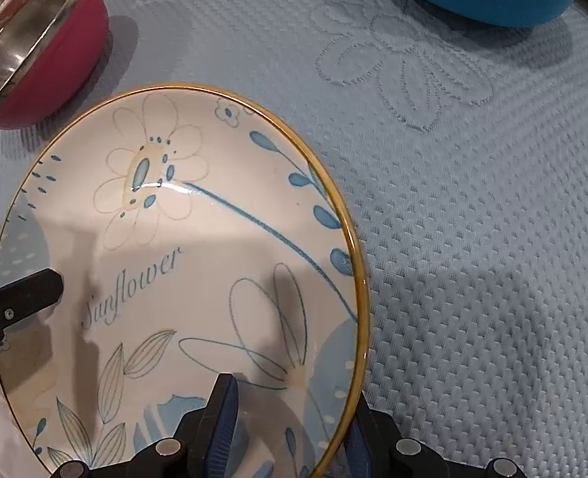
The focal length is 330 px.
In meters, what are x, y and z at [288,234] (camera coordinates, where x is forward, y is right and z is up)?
(0.111, -0.002, 0.001)

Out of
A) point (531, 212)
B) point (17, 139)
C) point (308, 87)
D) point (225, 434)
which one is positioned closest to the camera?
point (225, 434)

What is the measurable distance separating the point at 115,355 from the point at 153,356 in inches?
0.84

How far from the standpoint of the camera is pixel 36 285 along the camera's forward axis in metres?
0.12

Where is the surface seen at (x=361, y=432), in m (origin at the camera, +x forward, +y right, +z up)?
(0.076, 0.019, -0.051)

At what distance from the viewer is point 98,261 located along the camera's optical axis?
134 mm

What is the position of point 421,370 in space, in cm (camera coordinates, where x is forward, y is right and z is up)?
(10.2, 4.5, -4.4)

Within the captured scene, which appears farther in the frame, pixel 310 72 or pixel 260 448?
pixel 310 72

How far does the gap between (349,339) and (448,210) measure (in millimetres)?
59

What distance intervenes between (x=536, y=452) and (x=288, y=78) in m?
0.19

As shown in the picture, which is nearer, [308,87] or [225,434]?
[225,434]

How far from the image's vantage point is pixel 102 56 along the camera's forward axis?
16.9cm

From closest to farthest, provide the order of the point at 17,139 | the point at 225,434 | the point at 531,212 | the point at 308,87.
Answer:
1. the point at 225,434
2. the point at 531,212
3. the point at 308,87
4. the point at 17,139

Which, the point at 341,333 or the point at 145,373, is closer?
the point at 341,333

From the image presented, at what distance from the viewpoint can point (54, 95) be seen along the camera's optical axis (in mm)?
146

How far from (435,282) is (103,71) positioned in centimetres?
21.8

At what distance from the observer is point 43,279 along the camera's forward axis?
0.395 ft

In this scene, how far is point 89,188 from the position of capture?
0.13m

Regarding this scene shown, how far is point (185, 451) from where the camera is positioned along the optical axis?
0.07 m

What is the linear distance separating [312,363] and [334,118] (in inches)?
3.64

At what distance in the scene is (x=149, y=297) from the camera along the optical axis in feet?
0.42

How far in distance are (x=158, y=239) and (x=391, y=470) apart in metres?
0.12

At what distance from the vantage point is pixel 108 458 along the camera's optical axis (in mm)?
108
